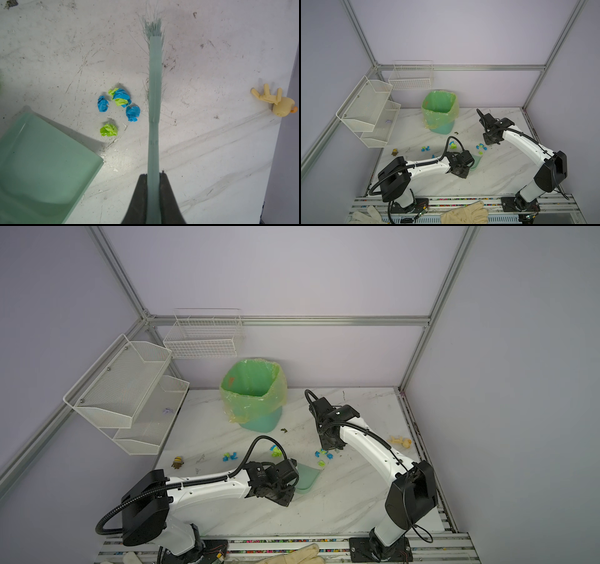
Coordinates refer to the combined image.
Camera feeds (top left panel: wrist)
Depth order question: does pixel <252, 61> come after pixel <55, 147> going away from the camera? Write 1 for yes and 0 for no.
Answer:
1
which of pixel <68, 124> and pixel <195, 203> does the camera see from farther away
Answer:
Pixel <195, 203>.
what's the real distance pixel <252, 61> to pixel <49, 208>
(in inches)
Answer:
19 inches.
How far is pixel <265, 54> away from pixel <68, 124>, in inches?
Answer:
17 inches.
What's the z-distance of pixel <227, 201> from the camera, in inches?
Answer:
12 inches.
